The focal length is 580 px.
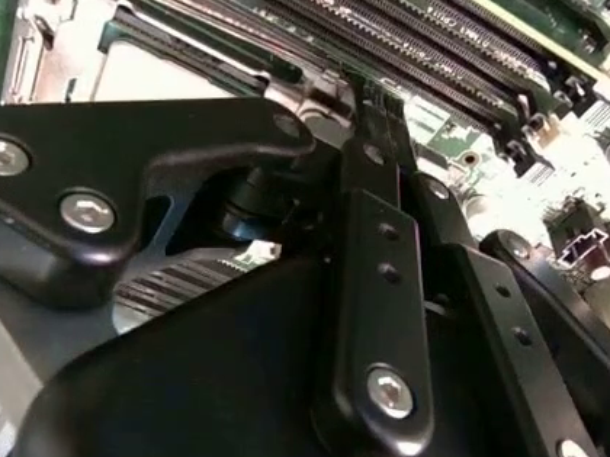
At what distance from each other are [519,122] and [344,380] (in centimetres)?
10.4

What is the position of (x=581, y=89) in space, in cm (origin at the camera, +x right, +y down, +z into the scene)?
(6.5, -3.3, 13.1)

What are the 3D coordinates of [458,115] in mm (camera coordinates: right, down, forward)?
(40, -30, 149)

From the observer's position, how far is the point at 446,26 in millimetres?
137

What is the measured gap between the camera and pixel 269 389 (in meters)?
0.070

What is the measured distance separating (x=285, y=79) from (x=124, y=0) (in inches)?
1.68

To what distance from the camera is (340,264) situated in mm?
87

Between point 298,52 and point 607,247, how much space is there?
107mm

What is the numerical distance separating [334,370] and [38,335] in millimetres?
37

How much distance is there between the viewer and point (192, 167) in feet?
0.323

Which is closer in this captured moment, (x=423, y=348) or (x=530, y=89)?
(x=423, y=348)

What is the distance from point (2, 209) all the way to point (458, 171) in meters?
0.127

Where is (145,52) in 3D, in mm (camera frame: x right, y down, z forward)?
(-39, -43, 142)

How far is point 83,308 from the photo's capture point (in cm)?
7.8

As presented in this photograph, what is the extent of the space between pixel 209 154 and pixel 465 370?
55 mm

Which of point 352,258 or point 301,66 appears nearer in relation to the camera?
point 352,258

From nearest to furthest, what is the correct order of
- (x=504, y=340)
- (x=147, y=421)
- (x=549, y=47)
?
1. (x=147, y=421)
2. (x=504, y=340)
3. (x=549, y=47)

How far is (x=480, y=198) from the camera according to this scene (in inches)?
6.71

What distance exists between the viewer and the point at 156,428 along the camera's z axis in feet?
0.196

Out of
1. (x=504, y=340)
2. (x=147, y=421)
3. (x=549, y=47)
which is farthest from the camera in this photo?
(x=549, y=47)

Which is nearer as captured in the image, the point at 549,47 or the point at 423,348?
the point at 423,348

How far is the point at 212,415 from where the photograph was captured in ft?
0.210

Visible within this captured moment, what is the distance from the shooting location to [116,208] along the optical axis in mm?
79
